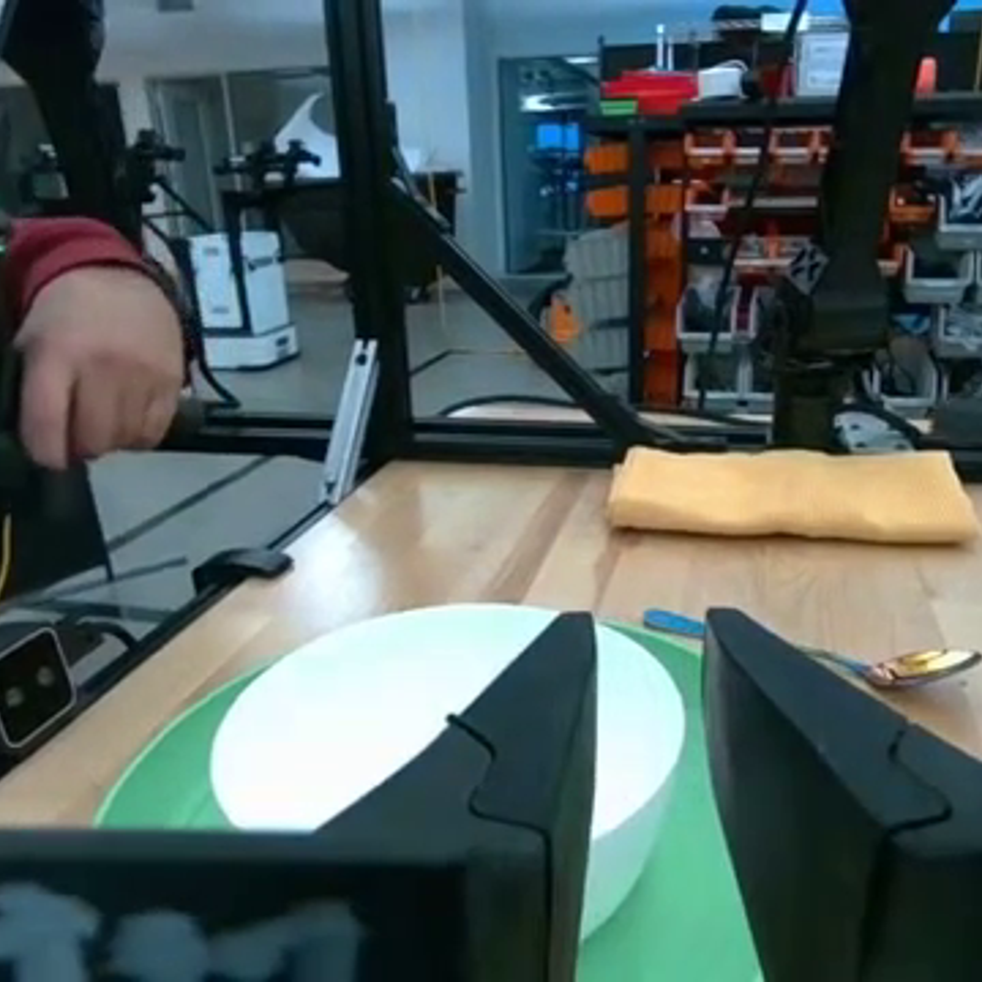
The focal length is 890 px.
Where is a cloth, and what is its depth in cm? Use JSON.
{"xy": [784, 492], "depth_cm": 62.5}
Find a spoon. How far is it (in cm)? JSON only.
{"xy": [912, 669], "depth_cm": 41.9}
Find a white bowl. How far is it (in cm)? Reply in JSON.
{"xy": [334, 718], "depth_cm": 30.4}
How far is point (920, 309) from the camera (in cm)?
215.8
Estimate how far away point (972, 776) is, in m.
0.07
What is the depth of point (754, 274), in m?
2.27
